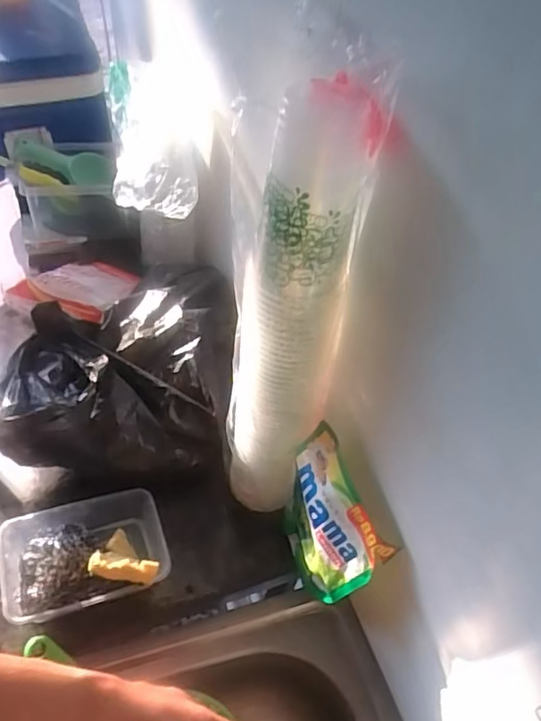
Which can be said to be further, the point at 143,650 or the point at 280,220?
the point at 143,650

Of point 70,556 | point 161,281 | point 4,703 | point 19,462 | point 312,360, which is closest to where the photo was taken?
point 4,703

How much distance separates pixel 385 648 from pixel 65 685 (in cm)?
36.4

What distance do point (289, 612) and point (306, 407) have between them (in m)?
0.278

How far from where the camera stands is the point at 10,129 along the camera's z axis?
3.348 feet

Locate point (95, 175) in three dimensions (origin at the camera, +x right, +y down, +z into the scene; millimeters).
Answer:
(-325, -343, 1069)

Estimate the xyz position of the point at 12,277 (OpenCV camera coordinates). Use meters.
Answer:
(-0.398, -0.127, 0.889)

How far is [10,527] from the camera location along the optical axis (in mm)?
651

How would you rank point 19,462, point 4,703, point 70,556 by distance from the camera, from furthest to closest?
point 19,462, point 70,556, point 4,703

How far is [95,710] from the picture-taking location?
41.1cm

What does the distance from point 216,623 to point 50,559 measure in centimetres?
20.6

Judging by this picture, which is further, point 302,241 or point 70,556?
point 70,556

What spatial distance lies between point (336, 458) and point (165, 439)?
232 mm

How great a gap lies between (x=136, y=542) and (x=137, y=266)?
0.488 m

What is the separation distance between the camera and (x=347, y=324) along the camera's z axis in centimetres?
53.4

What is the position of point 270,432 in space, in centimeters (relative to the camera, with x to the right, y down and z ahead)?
(0.0, 7.7, 62.3)

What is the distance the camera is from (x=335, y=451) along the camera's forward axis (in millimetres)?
578

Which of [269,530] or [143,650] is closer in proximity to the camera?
[143,650]

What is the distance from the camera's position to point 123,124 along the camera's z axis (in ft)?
2.608

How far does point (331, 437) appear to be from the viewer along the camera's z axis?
1.898 feet

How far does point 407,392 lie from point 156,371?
0.359 m

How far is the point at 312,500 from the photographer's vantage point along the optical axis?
595mm

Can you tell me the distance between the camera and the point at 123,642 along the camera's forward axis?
65.4 centimetres
